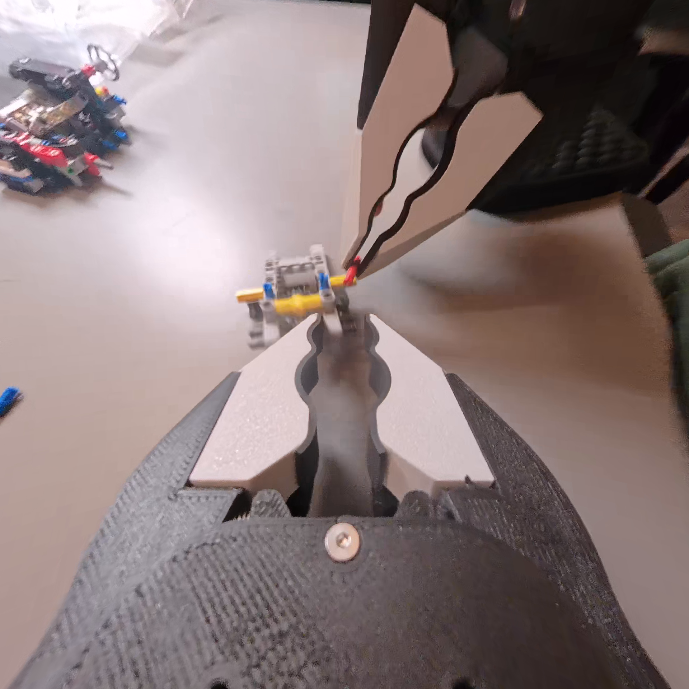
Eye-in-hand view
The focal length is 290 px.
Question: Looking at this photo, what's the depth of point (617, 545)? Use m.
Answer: 0.136

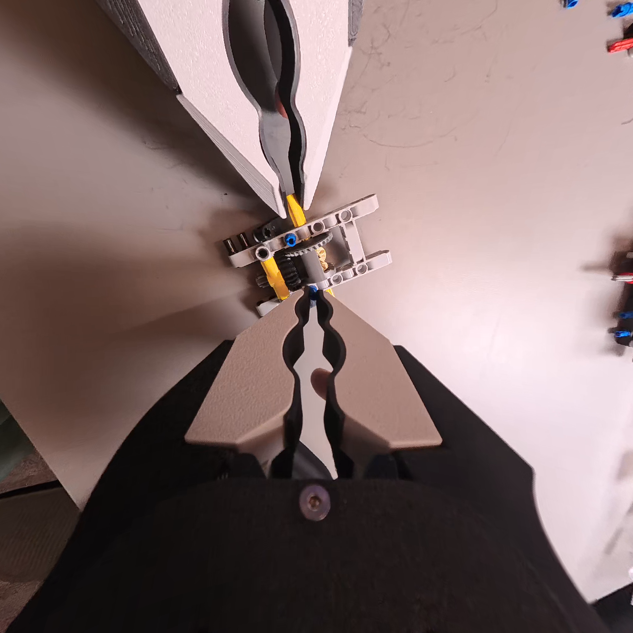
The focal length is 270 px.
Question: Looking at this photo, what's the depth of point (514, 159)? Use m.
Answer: 0.175

